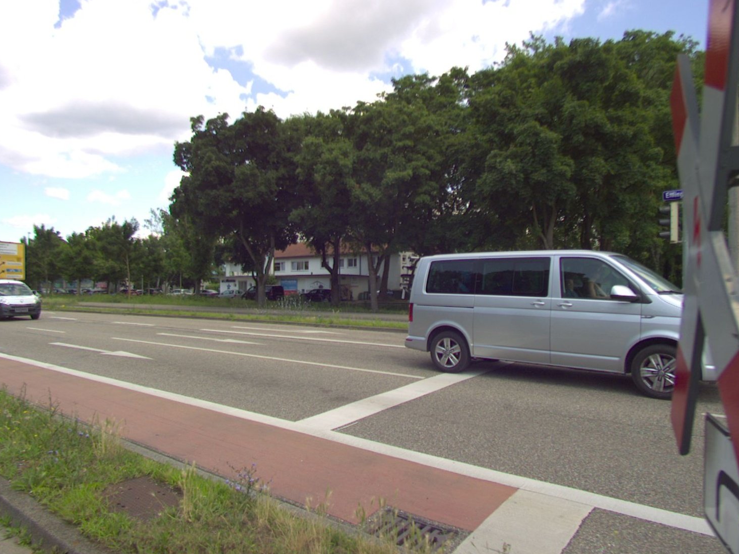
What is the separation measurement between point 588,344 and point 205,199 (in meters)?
27.9

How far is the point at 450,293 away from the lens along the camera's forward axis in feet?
27.1

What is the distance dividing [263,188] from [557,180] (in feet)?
54.3

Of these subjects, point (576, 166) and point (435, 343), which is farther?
point (576, 166)

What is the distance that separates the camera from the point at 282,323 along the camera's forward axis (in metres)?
18.2

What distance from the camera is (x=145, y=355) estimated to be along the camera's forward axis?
1015 cm

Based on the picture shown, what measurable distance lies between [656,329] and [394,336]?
3975mm

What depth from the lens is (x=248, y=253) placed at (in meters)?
37.3

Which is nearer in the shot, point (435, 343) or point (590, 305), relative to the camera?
point (590, 305)

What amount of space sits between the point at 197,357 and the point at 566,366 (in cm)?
698

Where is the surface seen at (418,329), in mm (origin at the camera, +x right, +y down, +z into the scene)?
(826, 874, 8587)

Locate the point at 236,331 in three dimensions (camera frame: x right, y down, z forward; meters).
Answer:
(-4.17, 1.66, 15.40)

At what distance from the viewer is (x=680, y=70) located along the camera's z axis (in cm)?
172

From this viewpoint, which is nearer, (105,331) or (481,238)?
(105,331)

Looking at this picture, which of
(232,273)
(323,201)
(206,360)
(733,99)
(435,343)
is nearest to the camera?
(733,99)

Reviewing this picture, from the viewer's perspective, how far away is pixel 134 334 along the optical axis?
14.8 m

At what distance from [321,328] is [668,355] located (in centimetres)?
1120

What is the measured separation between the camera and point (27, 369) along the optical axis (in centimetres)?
856

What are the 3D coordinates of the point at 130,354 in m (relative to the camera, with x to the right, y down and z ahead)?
(-5.04, 1.59, 10.28)

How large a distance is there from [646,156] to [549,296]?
1880cm

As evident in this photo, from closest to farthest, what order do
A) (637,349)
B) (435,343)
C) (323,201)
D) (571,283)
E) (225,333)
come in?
(637,349)
(571,283)
(435,343)
(225,333)
(323,201)

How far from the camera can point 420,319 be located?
8.53 metres

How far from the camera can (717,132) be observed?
1328mm
